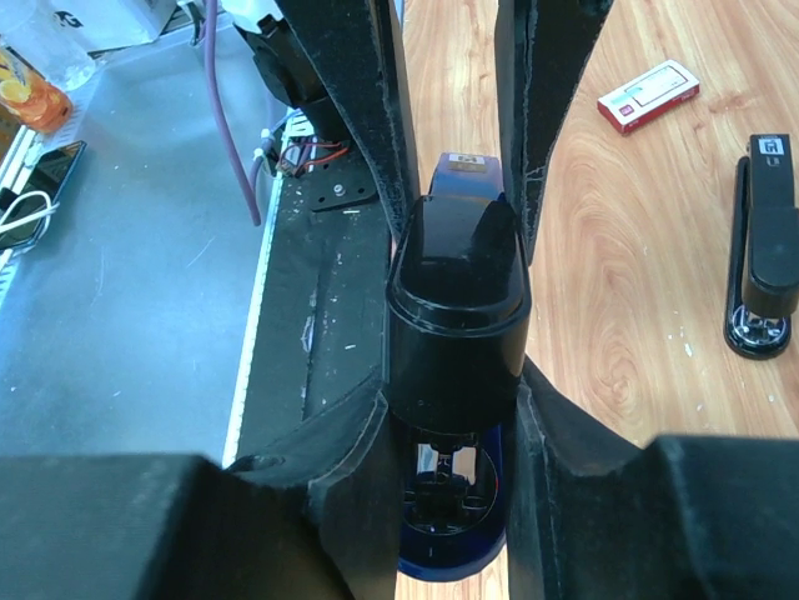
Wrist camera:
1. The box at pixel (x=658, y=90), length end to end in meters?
0.076
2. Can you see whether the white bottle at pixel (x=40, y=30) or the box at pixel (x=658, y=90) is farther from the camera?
white bottle
